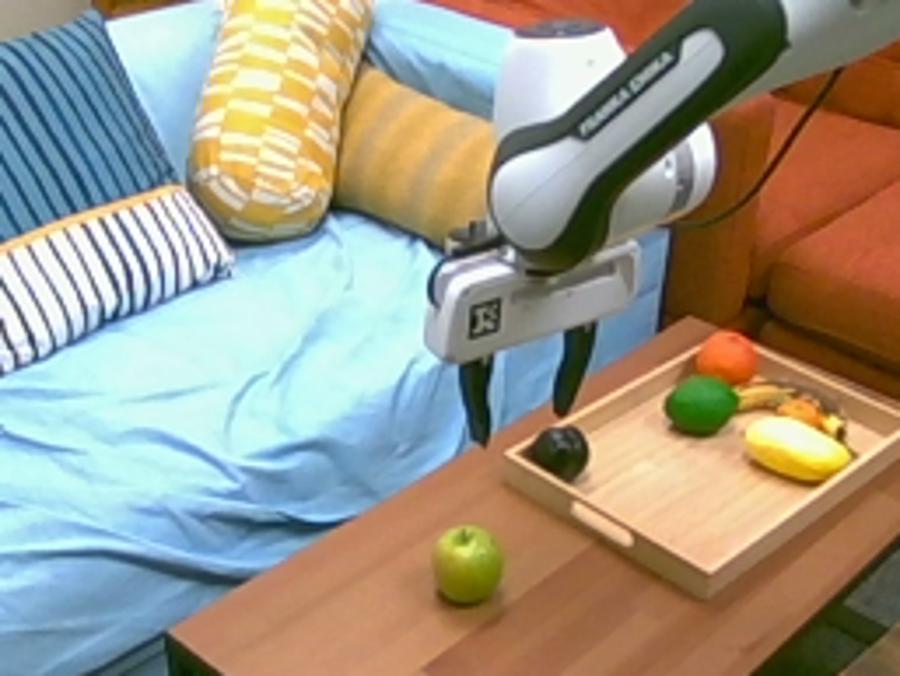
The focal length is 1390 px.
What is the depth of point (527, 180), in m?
0.928
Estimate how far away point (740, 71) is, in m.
0.822
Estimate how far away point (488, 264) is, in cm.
109.1
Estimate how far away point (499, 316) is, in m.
1.111
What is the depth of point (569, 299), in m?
1.149
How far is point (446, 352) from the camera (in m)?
1.098
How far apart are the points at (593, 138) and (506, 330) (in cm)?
25.6
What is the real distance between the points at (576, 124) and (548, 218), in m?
0.065
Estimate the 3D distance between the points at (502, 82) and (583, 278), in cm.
18.9
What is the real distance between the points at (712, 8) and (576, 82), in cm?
19.8
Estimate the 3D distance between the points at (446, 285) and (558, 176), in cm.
18.8
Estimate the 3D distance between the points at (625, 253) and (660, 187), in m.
0.190
